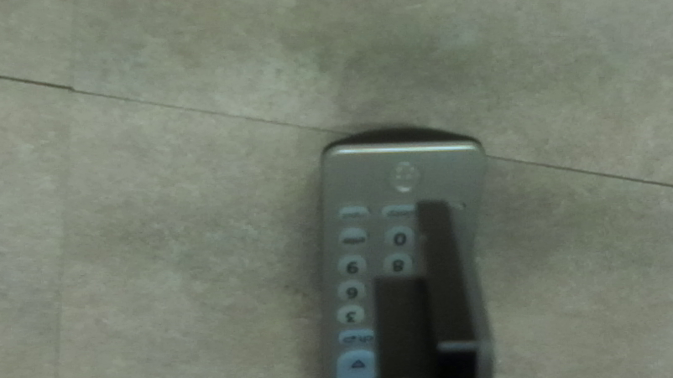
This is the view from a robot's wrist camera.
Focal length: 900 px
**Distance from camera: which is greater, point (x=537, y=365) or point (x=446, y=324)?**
Point (x=537, y=365).

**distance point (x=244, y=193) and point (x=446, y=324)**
19.2 cm.

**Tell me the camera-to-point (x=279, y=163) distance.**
29.3 cm.

